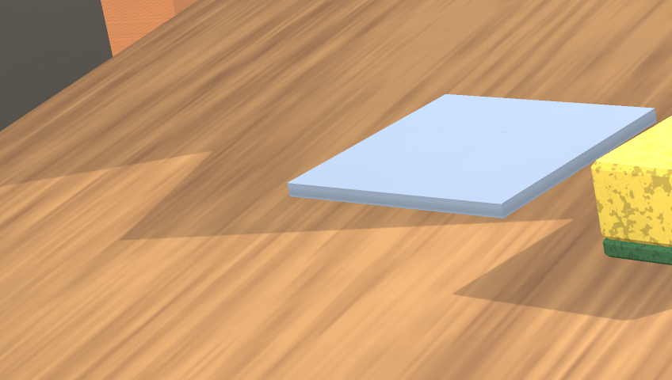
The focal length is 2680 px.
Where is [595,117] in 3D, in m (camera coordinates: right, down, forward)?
(0.099, -0.028, 1.023)

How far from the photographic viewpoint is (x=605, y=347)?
0.827 metres

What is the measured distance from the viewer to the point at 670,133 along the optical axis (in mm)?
902

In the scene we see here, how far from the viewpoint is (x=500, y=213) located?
95.2 cm

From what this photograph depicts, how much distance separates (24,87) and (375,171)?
132.61 inches

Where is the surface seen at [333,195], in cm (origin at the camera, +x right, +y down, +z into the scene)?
(-0.1, 0.2, 100.2)

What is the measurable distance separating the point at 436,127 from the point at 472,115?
1.6 centimetres

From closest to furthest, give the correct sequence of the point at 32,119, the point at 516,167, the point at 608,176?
the point at 608,176 → the point at 516,167 → the point at 32,119

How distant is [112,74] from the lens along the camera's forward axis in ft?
4.016

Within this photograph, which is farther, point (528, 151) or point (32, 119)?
point (32, 119)

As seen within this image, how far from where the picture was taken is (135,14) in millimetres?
3587

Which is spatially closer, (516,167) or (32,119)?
(516,167)

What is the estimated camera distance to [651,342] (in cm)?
82.4

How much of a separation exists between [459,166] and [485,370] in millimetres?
182

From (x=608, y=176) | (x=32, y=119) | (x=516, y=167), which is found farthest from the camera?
(x=32, y=119)

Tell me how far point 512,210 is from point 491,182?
2.2cm

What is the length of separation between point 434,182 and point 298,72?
7.93 inches

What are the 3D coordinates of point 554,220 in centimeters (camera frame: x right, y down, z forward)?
(7.7, 1.1, 94.1)

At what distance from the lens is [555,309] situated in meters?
0.863

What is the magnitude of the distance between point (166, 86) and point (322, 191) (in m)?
0.203

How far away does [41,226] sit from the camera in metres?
1.037

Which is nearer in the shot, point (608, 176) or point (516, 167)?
point (608, 176)

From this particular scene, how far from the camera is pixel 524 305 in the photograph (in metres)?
0.872
